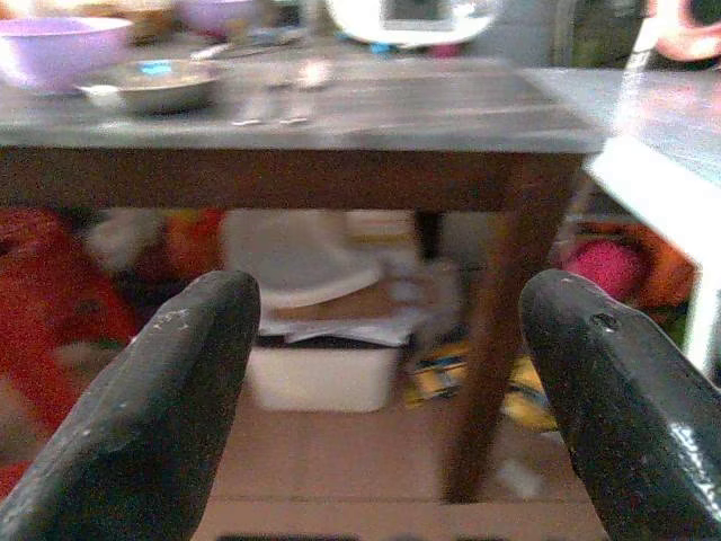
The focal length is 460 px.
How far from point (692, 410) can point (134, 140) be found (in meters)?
0.446

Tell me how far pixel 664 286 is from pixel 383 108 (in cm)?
70.0

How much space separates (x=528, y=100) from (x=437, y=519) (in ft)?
2.364

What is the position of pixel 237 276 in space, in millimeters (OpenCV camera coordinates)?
(-26, 1, 93)

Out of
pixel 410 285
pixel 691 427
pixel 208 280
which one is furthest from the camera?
pixel 410 285

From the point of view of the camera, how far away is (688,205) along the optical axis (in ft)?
1.023

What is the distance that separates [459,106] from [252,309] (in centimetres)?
43.9

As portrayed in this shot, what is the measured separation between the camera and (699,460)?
0.054m

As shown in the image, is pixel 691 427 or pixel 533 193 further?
pixel 533 193

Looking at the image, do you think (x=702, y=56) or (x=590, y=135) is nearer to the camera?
(x=590, y=135)

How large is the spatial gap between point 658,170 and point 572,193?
0.327 ft

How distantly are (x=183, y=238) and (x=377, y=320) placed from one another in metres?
0.483

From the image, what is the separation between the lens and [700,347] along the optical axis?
32.9 cm

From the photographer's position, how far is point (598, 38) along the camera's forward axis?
871 mm

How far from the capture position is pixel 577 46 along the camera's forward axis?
34.63 inches

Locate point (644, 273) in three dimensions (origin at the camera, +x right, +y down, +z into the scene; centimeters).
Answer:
(52.4, 0.2, 86.0)

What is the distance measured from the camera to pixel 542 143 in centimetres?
40.6

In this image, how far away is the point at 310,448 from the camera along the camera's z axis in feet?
3.121

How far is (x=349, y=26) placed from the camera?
2.315ft

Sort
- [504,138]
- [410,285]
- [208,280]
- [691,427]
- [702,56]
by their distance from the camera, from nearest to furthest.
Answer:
[691,427], [208,280], [504,138], [702,56], [410,285]

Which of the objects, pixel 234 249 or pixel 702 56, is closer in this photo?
pixel 702 56

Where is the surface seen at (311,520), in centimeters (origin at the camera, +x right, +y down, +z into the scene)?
(-9.6, 44.9, 83.7)

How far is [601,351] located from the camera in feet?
0.230
